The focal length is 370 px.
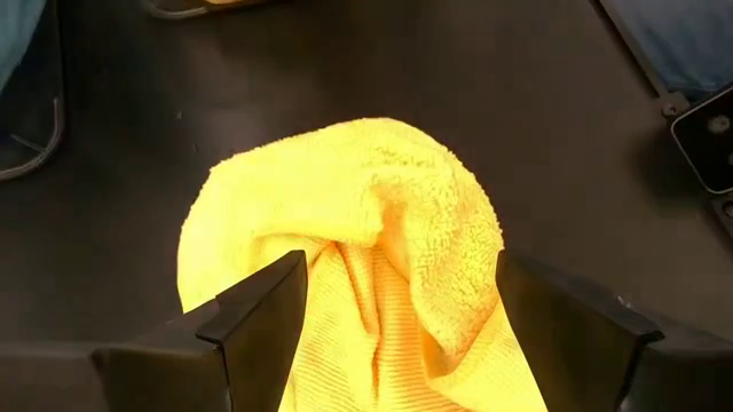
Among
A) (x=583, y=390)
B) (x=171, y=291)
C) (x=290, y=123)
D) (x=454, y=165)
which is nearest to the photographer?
(x=583, y=390)

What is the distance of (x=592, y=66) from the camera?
211 mm

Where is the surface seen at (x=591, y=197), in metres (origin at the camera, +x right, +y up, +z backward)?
(0.114, 0.006, -0.189)

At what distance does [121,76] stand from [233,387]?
0.229 m

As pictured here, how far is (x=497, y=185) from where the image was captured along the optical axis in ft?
0.632

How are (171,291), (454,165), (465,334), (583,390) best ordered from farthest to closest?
(171,291)
(454,165)
(465,334)
(583,390)

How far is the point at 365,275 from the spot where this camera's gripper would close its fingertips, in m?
0.046

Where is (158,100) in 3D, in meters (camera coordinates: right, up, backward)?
(-0.123, 0.064, -0.215)

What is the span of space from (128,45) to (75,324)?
164mm

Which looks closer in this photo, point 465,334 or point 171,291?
point 465,334

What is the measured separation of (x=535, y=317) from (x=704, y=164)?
0.529ft

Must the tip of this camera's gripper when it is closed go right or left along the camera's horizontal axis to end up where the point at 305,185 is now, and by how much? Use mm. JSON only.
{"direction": "left", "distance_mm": 39}

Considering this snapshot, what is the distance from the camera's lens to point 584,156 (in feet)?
0.641

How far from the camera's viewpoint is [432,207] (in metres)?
0.139

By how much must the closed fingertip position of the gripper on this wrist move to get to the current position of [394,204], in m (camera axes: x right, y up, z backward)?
(-0.001, 0.021, -0.031)

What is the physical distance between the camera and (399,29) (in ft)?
0.732

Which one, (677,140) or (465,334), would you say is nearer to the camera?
(465,334)

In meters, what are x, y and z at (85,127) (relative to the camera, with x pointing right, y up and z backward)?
(-0.163, 0.047, -0.211)

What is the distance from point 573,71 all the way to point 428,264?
0.154m

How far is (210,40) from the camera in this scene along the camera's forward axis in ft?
0.740

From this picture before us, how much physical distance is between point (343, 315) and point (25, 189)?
0.192 metres

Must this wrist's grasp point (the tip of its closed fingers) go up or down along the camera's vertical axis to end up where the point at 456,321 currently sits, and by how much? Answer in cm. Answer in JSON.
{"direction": "down", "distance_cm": 2.3}

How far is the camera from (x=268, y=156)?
0.577 ft

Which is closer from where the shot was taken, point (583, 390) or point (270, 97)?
point (583, 390)

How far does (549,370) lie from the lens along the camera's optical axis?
8.3 cm

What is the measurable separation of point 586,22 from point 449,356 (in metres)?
0.212

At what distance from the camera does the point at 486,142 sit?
0.200 meters
